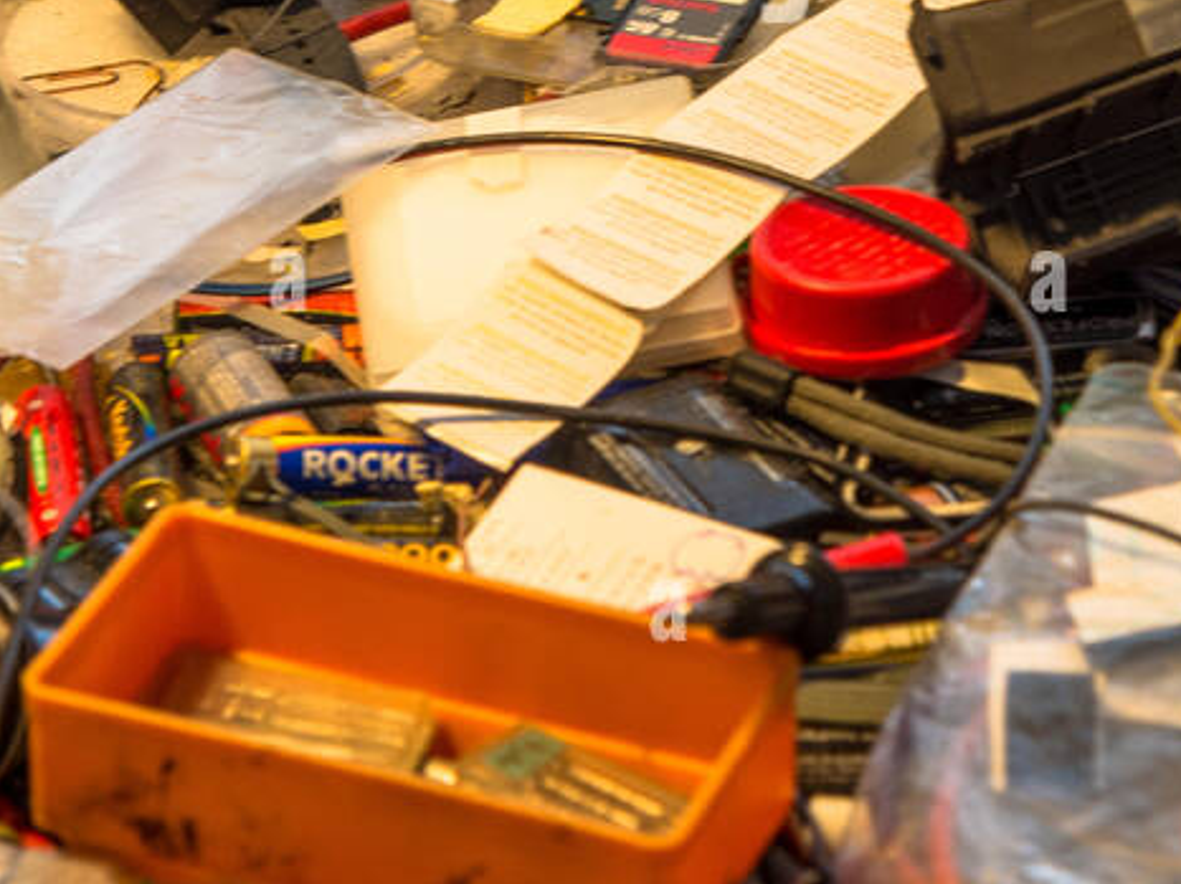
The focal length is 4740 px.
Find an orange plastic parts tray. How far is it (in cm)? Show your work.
Pixel: (399, 814)
Edge pixels: (31, 677), (774, 827)
Size in pixels = sqrt((774 - 31)^2 + (827 - 677)^2) = 758 px
Actual size ≈ 13.0 cm
Distance = focal length * actual size / size in pixels = 4740 * 13.0 / 758 = 81.3 cm
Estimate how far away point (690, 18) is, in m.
1.023
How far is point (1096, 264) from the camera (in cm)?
94.1
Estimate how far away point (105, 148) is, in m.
1.001
